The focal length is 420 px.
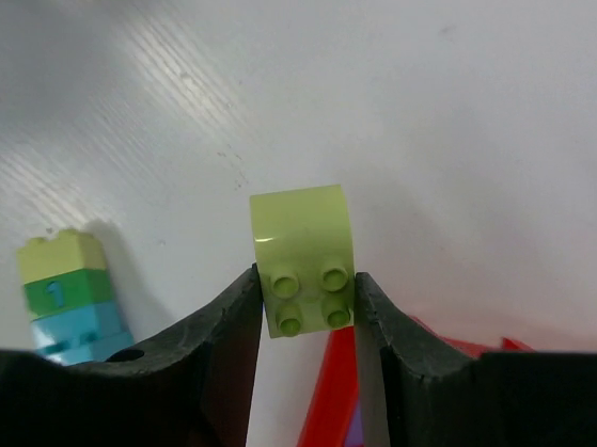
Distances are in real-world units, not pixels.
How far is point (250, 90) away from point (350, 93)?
0.07 metres

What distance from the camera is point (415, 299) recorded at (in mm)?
301

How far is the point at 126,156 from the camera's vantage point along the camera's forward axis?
263 mm

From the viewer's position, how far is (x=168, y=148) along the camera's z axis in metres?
0.27

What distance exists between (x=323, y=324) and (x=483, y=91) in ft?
0.77

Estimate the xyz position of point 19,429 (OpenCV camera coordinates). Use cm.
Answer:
(-2.4, 1.8, 3.7)

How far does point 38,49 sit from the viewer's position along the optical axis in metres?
0.25

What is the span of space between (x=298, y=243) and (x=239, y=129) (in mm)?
153

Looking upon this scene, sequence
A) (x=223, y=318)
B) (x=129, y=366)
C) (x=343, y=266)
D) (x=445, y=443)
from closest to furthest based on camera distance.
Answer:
1. (x=445, y=443)
2. (x=129, y=366)
3. (x=223, y=318)
4. (x=343, y=266)

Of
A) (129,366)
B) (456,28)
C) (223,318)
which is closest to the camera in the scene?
(129,366)

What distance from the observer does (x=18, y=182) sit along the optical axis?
10.08 inches

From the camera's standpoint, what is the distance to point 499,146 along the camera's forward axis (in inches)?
11.84

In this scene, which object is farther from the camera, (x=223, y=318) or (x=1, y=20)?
(x=1, y=20)

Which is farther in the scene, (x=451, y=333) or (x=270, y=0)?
(x=451, y=333)

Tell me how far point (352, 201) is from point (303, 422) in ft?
0.53

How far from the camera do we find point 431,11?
0.28 m

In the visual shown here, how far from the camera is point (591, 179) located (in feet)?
1.04

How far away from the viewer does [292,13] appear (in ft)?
0.89

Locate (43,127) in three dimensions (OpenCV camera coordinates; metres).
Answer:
(-0.150, -0.057, 0.255)

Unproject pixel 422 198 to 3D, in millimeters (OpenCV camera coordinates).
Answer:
(88, -18, 295)

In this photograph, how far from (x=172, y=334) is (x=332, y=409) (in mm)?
200

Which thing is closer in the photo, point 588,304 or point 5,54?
point 5,54

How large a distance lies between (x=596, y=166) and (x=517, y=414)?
0.36 m
